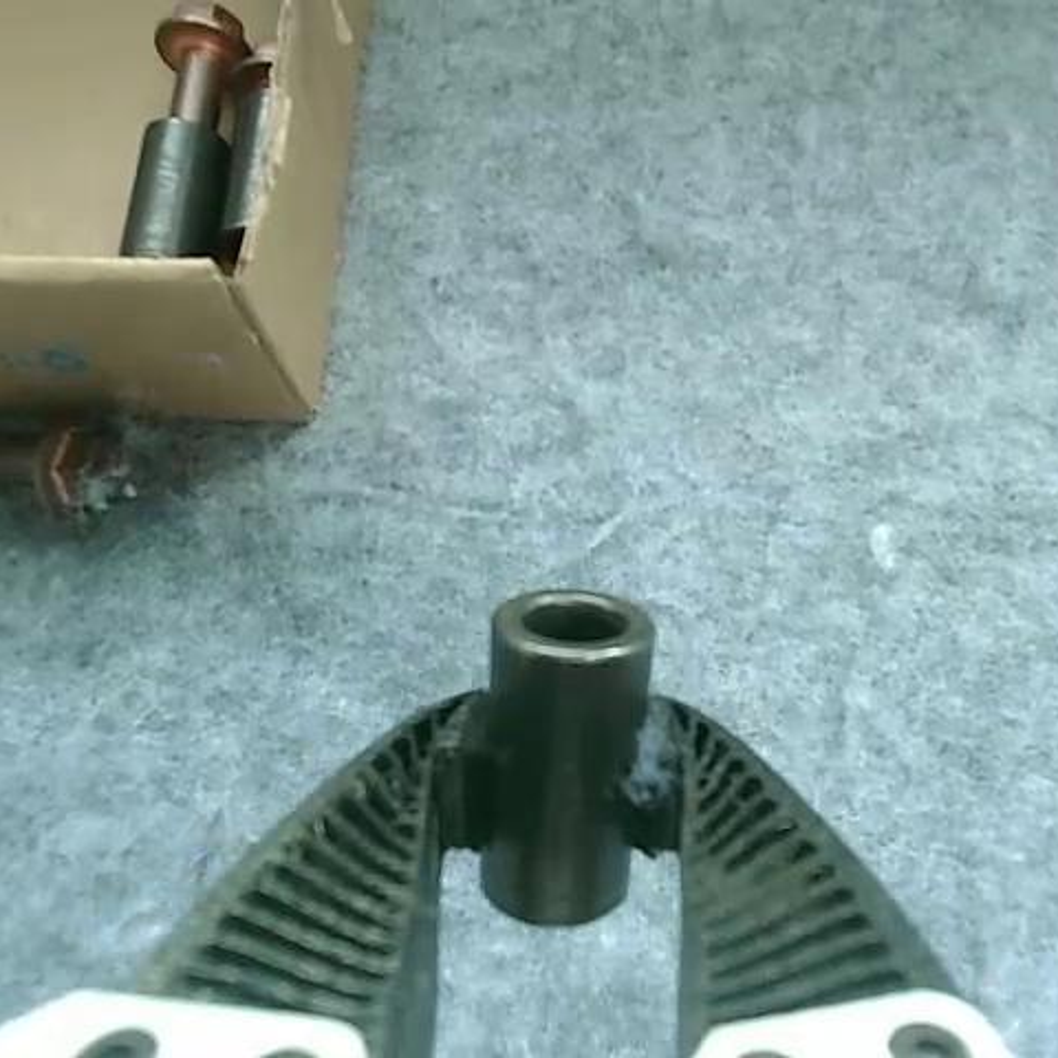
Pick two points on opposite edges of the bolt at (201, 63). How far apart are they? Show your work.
True size ≈ 1.9 cm
Endpoints: (156, 41), (230, 77)
Size in the image = √((230 - 156)² + (77 - 41)²) = 82 px
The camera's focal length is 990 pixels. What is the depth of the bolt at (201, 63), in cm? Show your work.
Depth = focal length × true size / size in the image = 990 × 1.9 / 82 = 22.9 cm
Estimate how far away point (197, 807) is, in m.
0.181
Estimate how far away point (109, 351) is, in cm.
17.8
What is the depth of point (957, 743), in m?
0.185
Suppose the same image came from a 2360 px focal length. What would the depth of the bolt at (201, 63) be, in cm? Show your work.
Depth = focal length × true size / size in the image = 2360 × 1.9 / 82 = 54.7 cm
